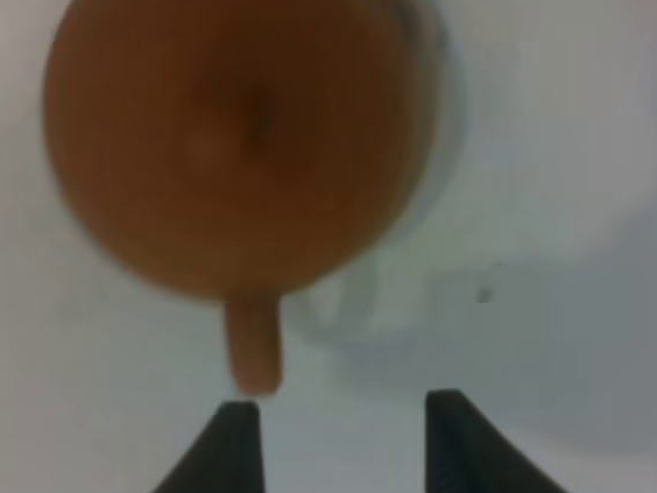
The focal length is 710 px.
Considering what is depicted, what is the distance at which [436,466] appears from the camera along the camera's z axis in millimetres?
105

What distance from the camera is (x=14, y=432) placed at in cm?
23.5

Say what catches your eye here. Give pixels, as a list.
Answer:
- handle (254,345)

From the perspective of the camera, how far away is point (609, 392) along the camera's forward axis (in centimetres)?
24.1

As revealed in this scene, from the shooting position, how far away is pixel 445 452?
3.81 inches

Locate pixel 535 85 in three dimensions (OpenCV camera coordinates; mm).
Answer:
(62, -48, 214)

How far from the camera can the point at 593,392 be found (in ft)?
0.790

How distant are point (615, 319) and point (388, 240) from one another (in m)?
0.079

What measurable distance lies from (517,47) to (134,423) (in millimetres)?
170

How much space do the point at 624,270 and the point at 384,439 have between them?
96mm

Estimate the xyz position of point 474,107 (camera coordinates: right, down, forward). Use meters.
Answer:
(0.044, -0.042, 0.215)

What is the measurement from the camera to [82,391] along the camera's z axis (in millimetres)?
232

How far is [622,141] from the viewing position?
0.720 ft

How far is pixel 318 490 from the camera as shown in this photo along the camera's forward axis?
24.6 centimetres

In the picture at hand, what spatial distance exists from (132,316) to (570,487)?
160 millimetres
